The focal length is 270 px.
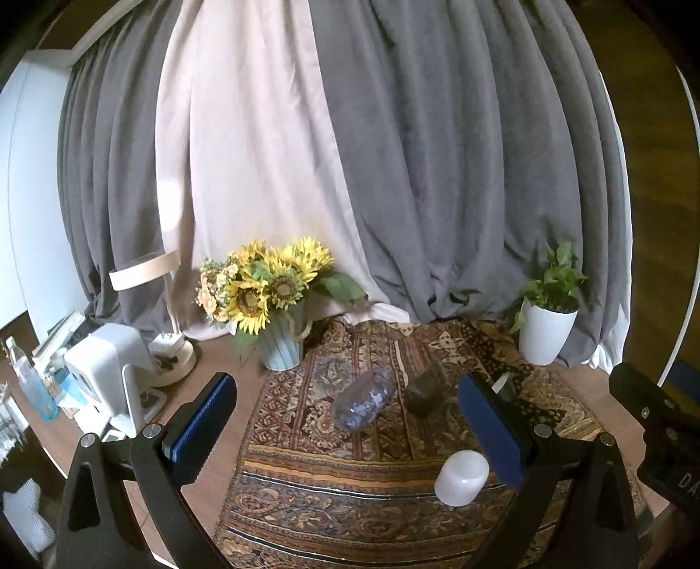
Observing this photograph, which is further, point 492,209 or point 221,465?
point 492,209

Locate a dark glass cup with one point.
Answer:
(426, 390)

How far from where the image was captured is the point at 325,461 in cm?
35.6

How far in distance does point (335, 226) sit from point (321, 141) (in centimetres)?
20.5

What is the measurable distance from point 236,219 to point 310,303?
269mm

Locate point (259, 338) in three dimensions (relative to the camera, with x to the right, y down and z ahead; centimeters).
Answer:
(-18.0, 8.7, 52.9)

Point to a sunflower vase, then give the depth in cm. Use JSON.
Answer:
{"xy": [279, 346], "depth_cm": 53.8}

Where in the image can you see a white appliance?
(110, 371)

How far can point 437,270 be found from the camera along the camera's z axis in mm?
594

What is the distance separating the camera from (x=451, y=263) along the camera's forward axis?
0.58 m

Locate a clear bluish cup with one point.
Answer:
[362, 404]

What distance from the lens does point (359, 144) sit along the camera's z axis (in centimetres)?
50.2

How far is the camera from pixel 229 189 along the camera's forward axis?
0.54 meters

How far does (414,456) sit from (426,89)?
661 mm

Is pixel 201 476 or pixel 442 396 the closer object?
pixel 201 476

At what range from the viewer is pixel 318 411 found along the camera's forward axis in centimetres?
45.6

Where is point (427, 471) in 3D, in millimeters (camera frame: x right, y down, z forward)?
(119, 257, 323)

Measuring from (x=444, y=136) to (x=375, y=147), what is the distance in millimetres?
146

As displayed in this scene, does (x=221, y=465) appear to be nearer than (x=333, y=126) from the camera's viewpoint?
Yes

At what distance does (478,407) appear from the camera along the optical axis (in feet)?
0.29

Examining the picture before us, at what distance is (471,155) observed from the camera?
1.482ft
